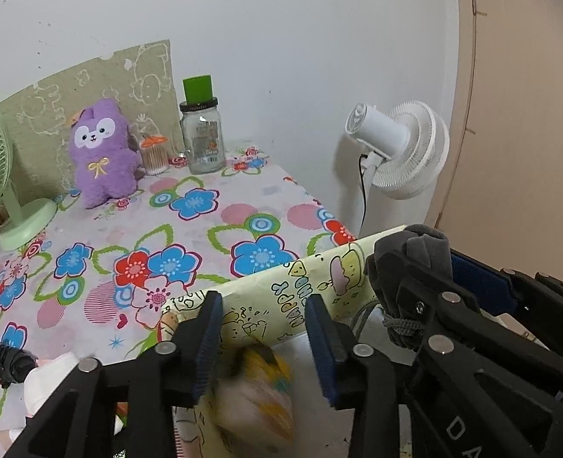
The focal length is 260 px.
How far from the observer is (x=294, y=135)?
69.2 cm

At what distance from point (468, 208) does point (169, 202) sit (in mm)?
1133

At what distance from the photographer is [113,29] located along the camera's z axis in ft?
1.13

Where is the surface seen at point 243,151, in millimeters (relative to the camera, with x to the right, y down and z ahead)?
(-84, -174, 574)

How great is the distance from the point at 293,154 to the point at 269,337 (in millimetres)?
609

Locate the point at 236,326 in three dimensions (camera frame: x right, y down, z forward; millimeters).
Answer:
(-30, 67, 172)

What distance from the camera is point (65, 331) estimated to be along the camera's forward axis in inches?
8.29

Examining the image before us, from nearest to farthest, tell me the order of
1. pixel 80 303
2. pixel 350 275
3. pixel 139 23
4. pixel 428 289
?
pixel 428 289, pixel 350 275, pixel 80 303, pixel 139 23

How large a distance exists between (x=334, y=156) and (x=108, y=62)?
0.68 metres

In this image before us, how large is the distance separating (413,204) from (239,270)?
1109 millimetres

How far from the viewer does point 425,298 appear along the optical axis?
0.08 m

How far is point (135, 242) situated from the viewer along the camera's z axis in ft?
1.10

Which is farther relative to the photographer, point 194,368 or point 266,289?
point 266,289

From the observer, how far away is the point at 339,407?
0.07 metres

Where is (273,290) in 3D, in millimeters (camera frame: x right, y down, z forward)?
(-5, 40, 168)

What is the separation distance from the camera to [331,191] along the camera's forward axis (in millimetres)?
872

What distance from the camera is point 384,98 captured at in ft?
2.44

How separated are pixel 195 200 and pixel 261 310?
0.29 m

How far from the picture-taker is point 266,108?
614 mm

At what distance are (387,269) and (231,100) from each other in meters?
0.58

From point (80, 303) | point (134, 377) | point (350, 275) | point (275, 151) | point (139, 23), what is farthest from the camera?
point (275, 151)

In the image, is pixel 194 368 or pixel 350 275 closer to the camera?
pixel 194 368

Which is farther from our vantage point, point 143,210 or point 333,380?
point 143,210
